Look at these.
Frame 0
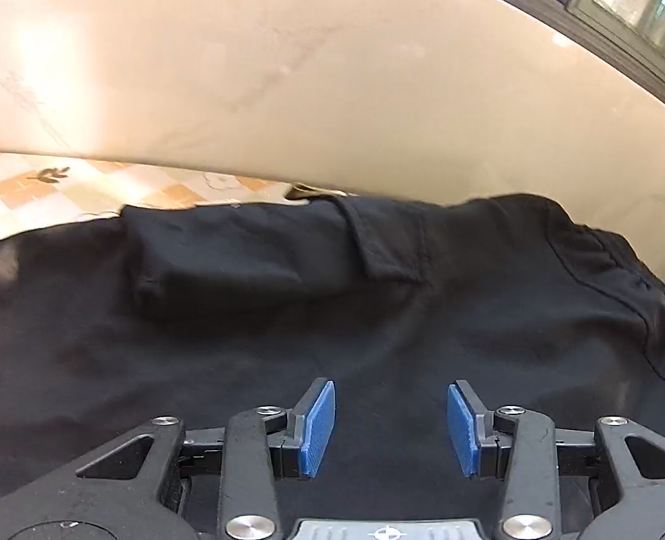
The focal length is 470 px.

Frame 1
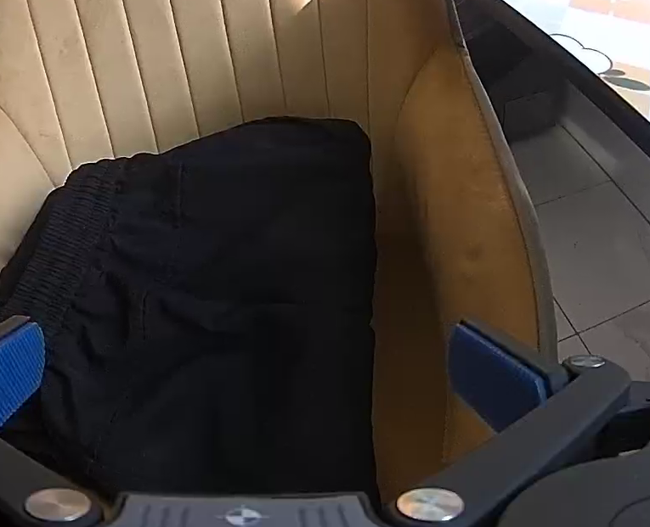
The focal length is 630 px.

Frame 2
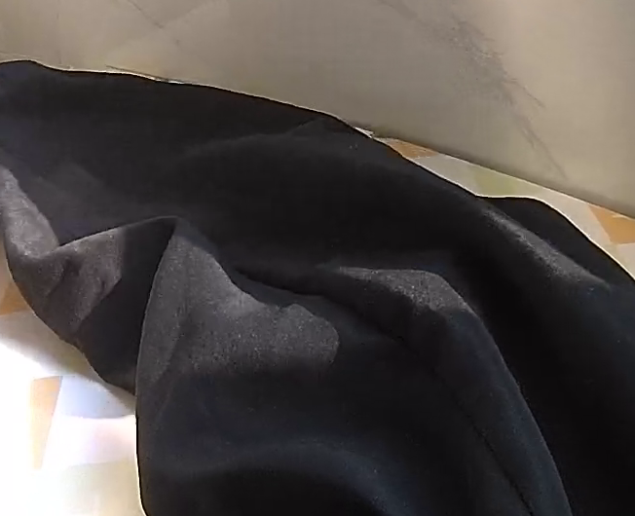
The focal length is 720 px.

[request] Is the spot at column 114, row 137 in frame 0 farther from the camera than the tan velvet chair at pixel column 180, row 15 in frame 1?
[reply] No.
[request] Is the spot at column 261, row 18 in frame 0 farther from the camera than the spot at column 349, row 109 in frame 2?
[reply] No.
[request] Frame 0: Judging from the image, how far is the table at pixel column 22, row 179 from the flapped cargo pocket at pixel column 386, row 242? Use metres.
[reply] 0.363 m.
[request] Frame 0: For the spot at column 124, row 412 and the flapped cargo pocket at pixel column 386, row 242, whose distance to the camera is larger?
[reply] The flapped cargo pocket at pixel column 386, row 242.
